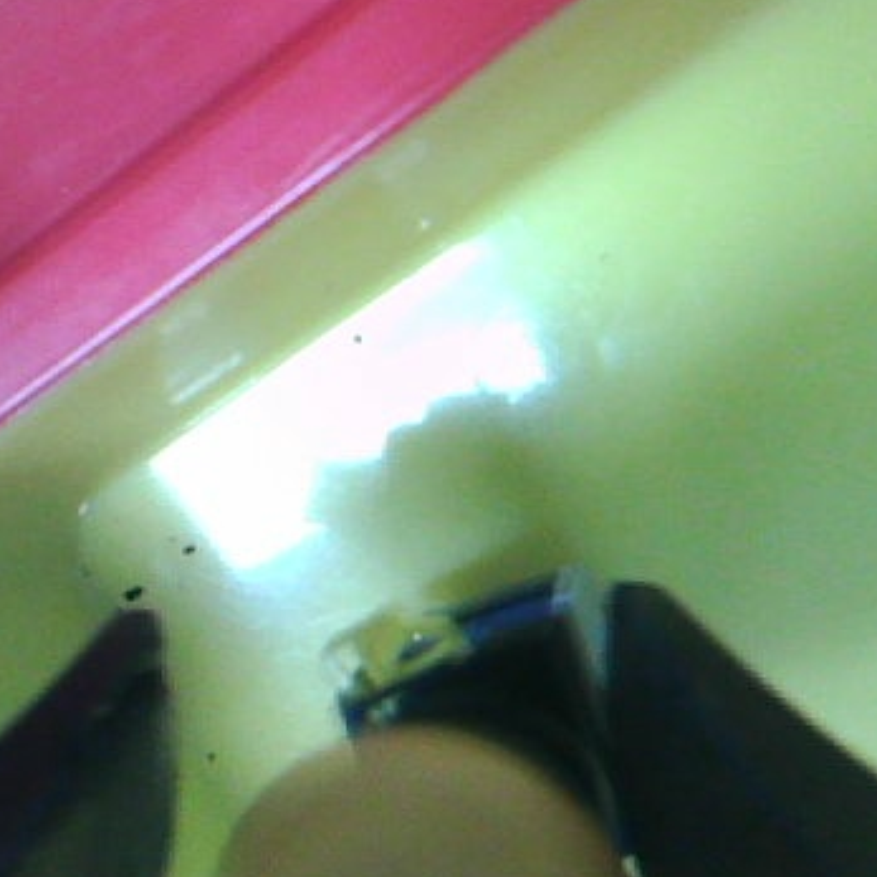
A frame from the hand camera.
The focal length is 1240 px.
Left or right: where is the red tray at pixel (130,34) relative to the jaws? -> left
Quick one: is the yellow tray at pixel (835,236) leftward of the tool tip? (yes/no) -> no
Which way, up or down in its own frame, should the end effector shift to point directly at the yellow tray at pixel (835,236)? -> up
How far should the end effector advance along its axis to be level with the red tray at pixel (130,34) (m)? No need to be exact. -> 0.09 m
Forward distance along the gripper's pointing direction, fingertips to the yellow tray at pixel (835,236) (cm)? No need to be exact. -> 6 cm
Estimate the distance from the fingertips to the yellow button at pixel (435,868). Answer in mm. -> 19 mm
